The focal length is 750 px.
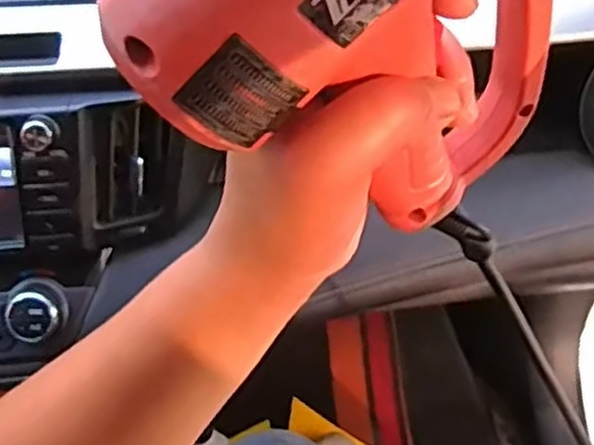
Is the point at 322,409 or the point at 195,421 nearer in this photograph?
the point at 195,421

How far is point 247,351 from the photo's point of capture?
1.065 feet

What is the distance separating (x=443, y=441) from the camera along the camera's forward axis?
114.0cm

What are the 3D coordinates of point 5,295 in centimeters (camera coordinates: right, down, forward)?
(-23.3, 5.8, 58.8)

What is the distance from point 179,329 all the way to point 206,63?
13.7cm

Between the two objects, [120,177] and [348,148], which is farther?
[120,177]

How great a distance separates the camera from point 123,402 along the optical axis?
31.9 centimetres

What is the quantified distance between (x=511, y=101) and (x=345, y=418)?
916mm

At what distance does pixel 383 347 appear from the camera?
120.4cm

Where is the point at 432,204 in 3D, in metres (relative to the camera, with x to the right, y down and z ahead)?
(0.058, -0.008, 0.328)

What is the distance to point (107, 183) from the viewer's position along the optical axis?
57.5 centimetres

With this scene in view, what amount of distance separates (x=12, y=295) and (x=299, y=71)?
0.442 metres

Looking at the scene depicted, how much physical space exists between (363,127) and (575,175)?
0.466 metres

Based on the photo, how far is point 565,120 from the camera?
2.132ft

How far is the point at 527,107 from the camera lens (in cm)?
31.0

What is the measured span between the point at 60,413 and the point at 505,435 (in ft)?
3.067

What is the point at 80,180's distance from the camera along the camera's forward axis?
0.562m

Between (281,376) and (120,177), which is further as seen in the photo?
(281,376)

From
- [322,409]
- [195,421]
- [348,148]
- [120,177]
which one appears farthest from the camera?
[322,409]

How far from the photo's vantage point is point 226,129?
22.5 cm

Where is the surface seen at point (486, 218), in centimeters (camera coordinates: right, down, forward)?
(15.6, -0.4, 63.1)

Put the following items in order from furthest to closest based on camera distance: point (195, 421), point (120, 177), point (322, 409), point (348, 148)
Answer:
point (322, 409) > point (120, 177) > point (195, 421) > point (348, 148)

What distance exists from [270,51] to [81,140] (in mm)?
371
